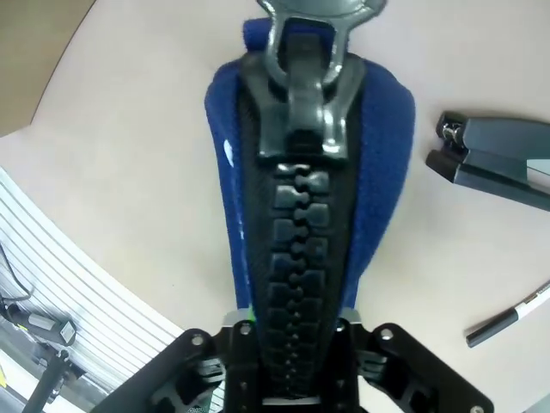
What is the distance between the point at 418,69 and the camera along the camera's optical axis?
0.132 meters

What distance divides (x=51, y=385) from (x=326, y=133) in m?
0.476

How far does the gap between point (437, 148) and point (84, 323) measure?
1.868 feet

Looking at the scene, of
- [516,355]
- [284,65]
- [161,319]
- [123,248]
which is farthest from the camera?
[161,319]

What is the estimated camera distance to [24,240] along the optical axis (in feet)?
1.242

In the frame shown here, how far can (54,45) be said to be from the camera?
114 mm

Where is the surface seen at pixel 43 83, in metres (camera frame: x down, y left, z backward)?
(-0.074, 0.134, -0.133)

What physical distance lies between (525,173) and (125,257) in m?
0.254

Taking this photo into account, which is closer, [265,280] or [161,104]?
[265,280]

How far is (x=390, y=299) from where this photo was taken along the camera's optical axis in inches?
7.75

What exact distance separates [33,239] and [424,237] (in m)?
0.509

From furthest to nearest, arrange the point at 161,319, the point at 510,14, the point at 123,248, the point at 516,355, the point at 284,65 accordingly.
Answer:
1. the point at 161,319
2. the point at 516,355
3. the point at 123,248
4. the point at 510,14
5. the point at 284,65

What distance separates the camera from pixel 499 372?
24.0 centimetres

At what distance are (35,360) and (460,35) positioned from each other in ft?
2.606

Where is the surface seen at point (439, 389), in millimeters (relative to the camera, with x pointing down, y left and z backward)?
(50, -47, -70)

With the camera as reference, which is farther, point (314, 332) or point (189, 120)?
point (189, 120)

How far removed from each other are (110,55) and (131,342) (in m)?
0.469

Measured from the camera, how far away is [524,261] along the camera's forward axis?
0.177m

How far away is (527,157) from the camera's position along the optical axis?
12.3cm

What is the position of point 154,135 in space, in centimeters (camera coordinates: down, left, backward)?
(-4.2, 6.6, -15.6)

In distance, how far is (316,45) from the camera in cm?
6.0

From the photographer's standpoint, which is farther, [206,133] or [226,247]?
[226,247]

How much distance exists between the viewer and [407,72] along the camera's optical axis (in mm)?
134
